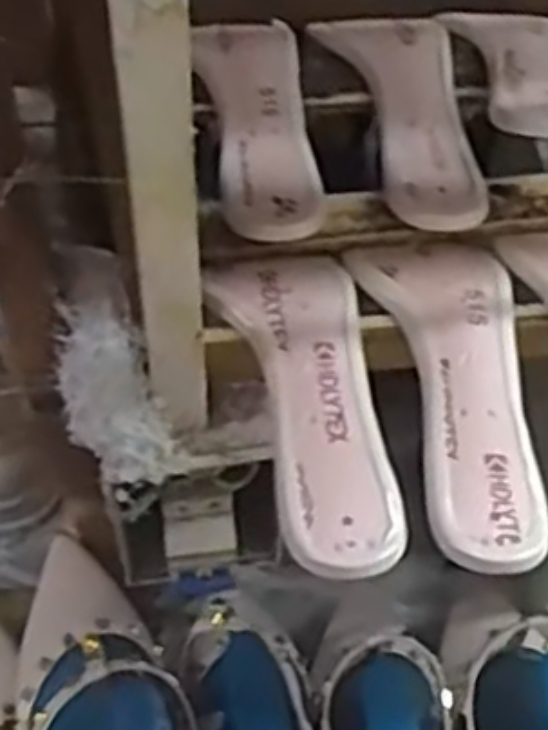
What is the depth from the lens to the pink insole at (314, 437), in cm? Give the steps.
Edges: (271, 259), (345, 580)
Physical span across the line of sight ≈ 15.0 cm
Span in pixels = sqrt((345 - 271)^2 + (580 - 259)^2) = 329 px
Focal length ≈ 1100 px
Distance = focal length * physical span / span in pixels = 1100 * 15.0 / 329 = 50.2 cm
